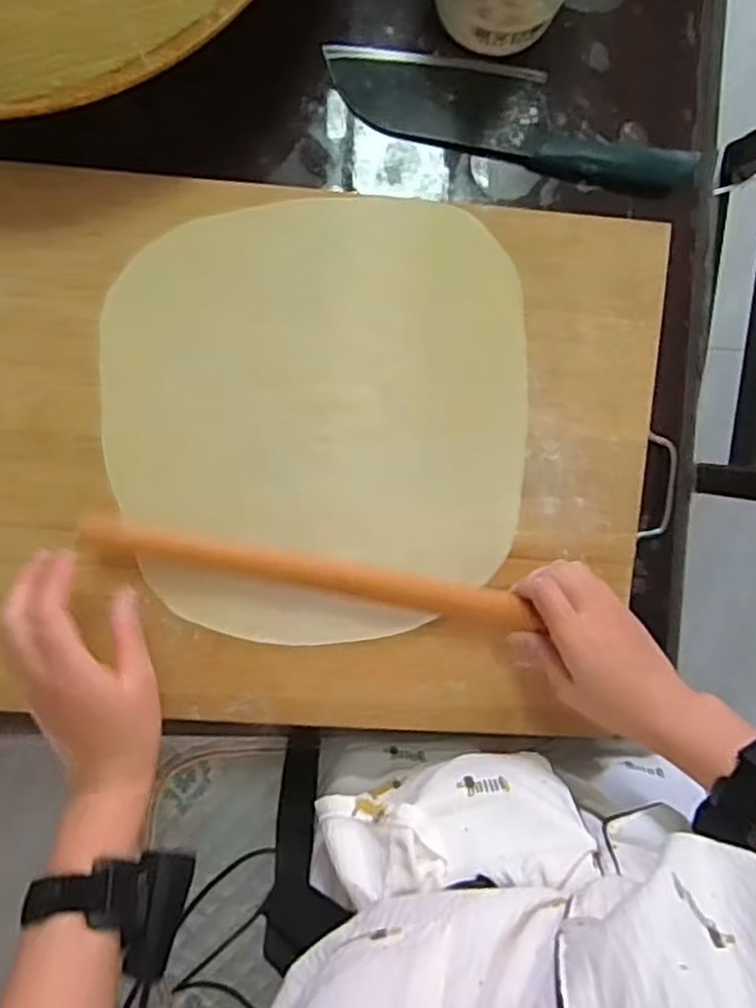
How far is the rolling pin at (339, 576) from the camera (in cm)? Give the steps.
Edge pixels: (80, 533), (537, 617)
True size parallel to the image plane: about 32.4 cm
Apparent size = sqrt((537 - 80)^2 + (617 - 533)^2) = 465 px
Focal length: about 710 px
Distance from the camera = focal length * true size / apparent size = 710 * 32.4 / 465 = 49.5 cm
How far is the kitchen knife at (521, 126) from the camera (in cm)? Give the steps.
Edge pixels: (326, 68), (701, 165)
True size parallel to the image plane: about 29.6 cm
Apparent size = sqrt((701 - 326)^2 + (165 - 68)^2) = 387 px
Distance from the camera = focal length * true size / apparent size = 710 * 29.6 / 387 = 54.3 cm
